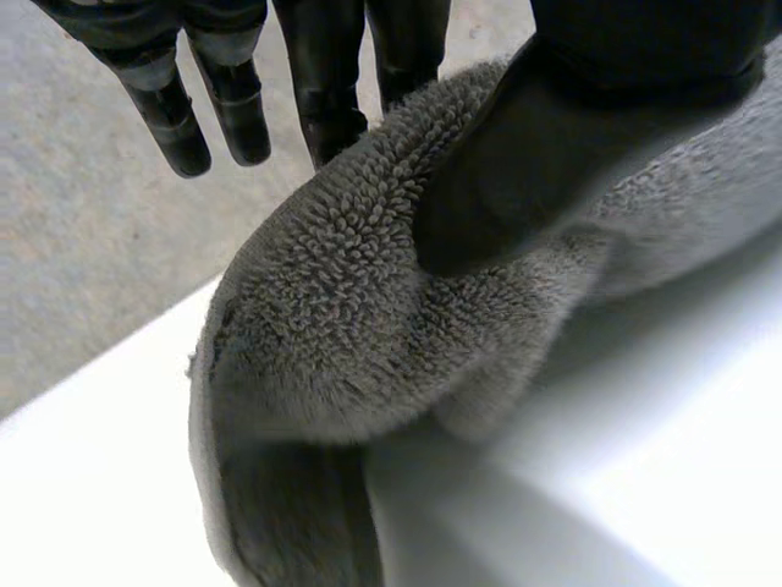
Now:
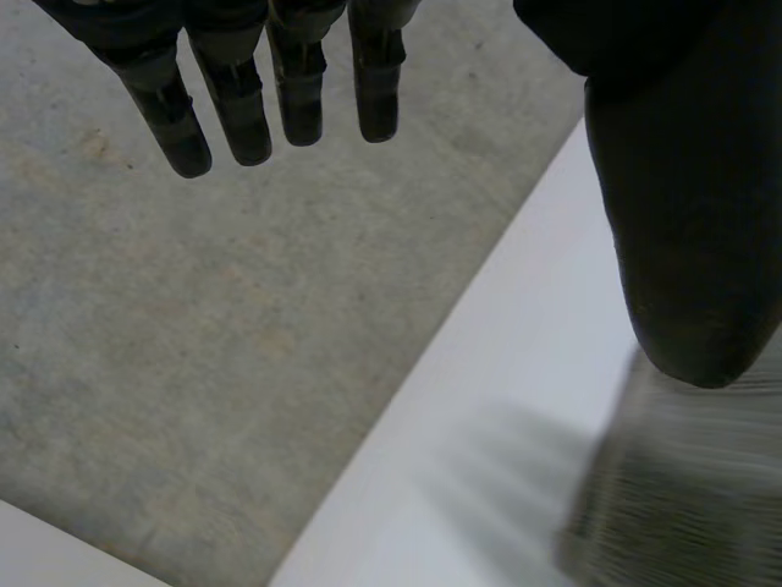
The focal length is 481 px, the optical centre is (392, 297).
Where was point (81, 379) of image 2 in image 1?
out of view
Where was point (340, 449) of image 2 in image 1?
[65, 360]
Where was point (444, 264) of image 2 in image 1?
[226, 234]
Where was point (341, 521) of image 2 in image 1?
[31, 419]
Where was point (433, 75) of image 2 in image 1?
[274, 72]
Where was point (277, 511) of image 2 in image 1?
out of view
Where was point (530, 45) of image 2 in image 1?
[371, 85]
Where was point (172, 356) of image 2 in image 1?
out of view
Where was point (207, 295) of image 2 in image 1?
out of view
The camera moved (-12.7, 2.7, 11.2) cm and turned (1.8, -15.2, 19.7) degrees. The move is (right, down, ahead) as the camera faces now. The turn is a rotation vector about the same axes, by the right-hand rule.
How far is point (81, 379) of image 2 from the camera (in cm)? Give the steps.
Same point in image 1: out of view, so can't triangulate
Depth ≈ 47.0 cm
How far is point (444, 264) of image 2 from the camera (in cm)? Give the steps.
Same point in image 1: (226, 234)
Lens distortion: small
Corrected for the turn = (226, 234) rotated by (-1.8, 15.2, -19.7) degrees = (349, 287)
Parallax in x = 349 - 444 = -95 px
Pixels from centre = 349 - 392 = -43 px
Depth = (focal length * move right - pixels from centre * move ahead) / parallax = (481 * (-12.7) - (-43) * 11.2) / (-95) = (-6108.7 - (-481.6)) / (-95) = -5627.1 / (-95) = 59.2 cm
